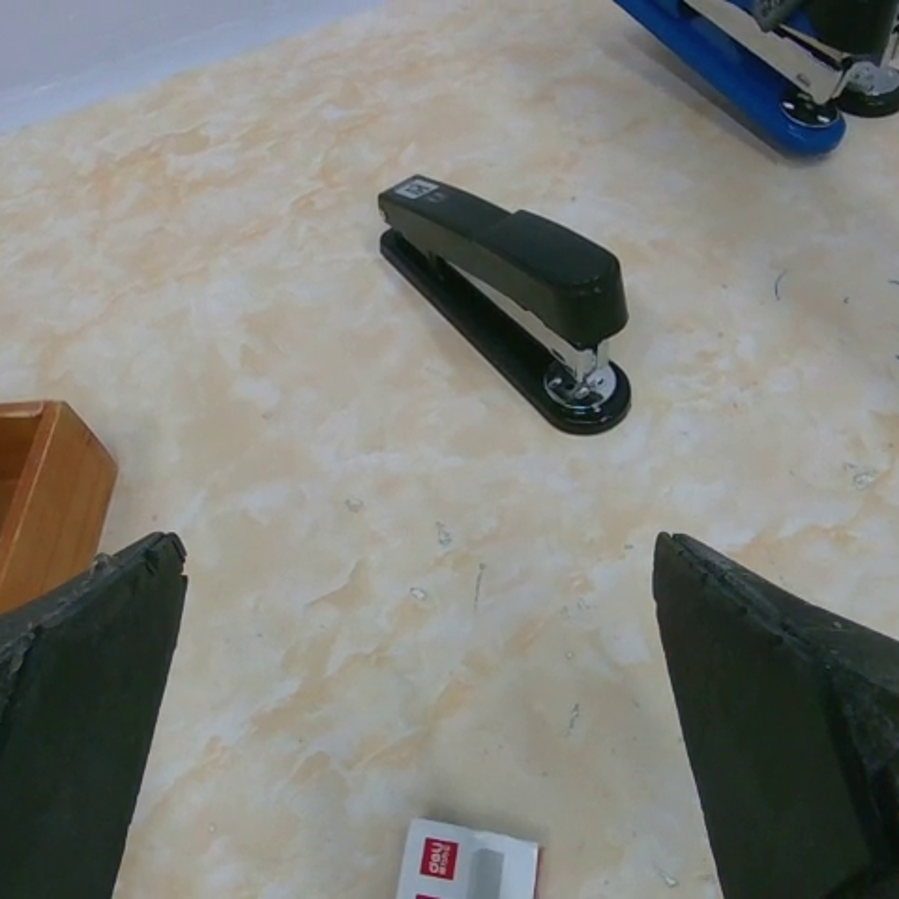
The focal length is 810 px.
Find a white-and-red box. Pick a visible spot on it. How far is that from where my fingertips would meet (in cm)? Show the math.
Where the fingertips would meet: at (415, 555), depth ≈ 14.9 cm
White-and-red box: at (465, 862), depth ≈ 23.1 cm
Forward = object depth − fingertip depth = 23.1 − 14.9 = 8.2 cm
Right of the fingertips ≈ 1.4 cm
Down from the fingertips ≈ 9.9 cm
Straight-line distance = √(forward² + right² + down²) = √(8.2² + 1.4² + 9.9²) = 12.9 cm
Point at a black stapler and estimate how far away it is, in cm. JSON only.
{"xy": [521, 281], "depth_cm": 29.5}
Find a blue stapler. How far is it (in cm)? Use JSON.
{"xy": [791, 55], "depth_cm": 37.3}
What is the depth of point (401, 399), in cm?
34.6
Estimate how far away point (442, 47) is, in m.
0.498
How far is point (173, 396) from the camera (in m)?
0.366
